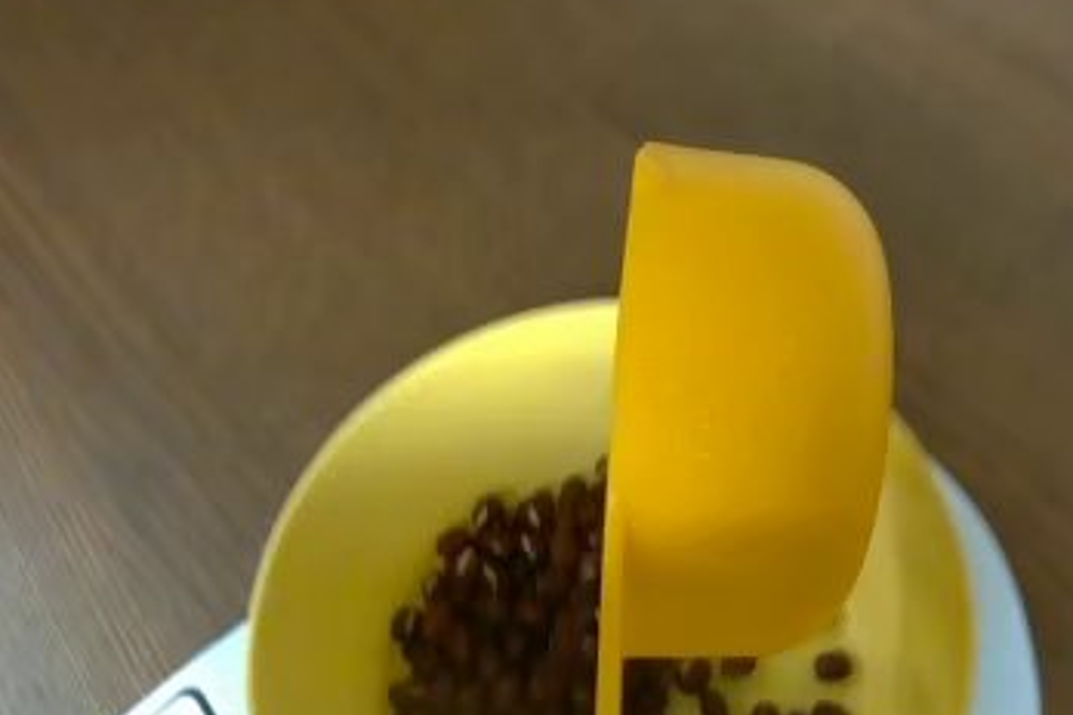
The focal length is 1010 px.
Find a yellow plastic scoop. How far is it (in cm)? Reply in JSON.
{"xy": [753, 362], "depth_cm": 11.0}
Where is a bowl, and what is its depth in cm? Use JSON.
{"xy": [482, 423], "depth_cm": 20.2}
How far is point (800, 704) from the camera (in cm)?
19.4
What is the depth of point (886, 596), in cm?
18.6
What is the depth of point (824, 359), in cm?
11.1
